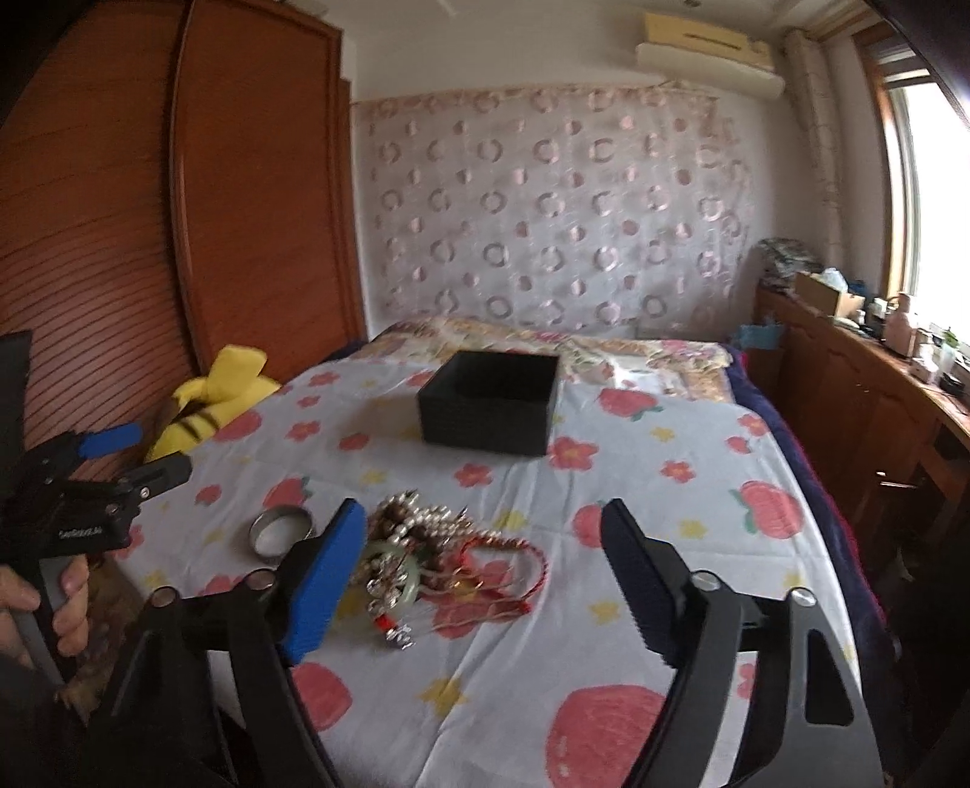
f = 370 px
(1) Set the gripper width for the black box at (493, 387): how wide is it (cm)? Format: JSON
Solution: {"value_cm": 12.8}
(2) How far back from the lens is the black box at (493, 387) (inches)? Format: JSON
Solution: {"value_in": 18.0}
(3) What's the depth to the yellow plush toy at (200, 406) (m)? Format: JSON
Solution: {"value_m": 0.652}
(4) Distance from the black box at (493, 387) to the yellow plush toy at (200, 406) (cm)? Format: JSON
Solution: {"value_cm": 66.5}
